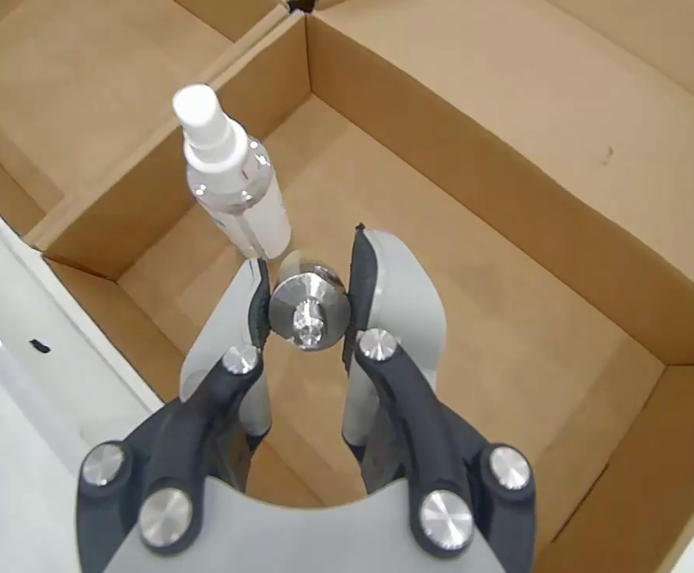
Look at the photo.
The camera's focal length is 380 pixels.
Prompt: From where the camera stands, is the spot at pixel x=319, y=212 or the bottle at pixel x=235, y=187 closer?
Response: The bottle at pixel x=235, y=187

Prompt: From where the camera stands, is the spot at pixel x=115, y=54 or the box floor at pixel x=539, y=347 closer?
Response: The box floor at pixel x=539, y=347

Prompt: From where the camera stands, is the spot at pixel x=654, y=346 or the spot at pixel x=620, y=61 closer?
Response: The spot at pixel x=654, y=346

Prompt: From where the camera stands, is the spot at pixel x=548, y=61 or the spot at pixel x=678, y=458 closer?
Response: The spot at pixel x=678, y=458

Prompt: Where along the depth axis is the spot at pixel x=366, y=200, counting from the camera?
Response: ~25.9 cm

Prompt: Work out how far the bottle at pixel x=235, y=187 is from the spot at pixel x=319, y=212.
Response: ~10.9 cm

